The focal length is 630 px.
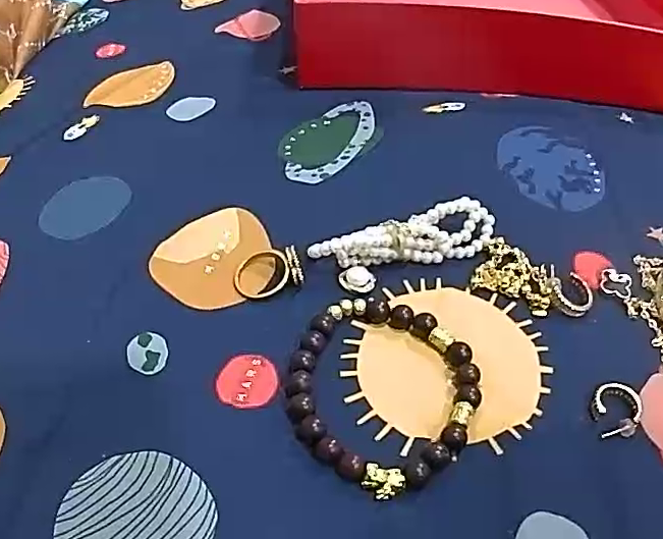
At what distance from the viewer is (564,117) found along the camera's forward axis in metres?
0.30

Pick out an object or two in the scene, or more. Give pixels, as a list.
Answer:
- white pearl strand (407,235)
- plain gold ring (261,272)

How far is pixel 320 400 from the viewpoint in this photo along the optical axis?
0.18 metres

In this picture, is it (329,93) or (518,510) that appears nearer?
(518,510)

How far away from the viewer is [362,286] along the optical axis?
0.21 m

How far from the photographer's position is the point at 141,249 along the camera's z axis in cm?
23.0

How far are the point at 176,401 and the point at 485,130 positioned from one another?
18.8 cm

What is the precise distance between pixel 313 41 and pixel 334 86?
2.8 cm

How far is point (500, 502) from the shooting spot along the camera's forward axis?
16.1 cm

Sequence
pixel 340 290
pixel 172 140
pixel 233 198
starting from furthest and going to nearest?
pixel 172 140 → pixel 233 198 → pixel 340 290

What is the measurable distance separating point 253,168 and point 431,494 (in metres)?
0.16

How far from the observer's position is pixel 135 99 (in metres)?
0.32

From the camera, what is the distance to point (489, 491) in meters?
0.16

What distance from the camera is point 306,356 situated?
0.625 ft

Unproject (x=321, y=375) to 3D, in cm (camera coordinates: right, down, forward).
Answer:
(-0.3, 3.2, 19.1)

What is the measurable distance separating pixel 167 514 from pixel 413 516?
0.07 metres

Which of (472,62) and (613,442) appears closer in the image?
(613,442)

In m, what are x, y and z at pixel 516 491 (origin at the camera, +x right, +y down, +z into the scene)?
(0.054, 0.061, 0.164)
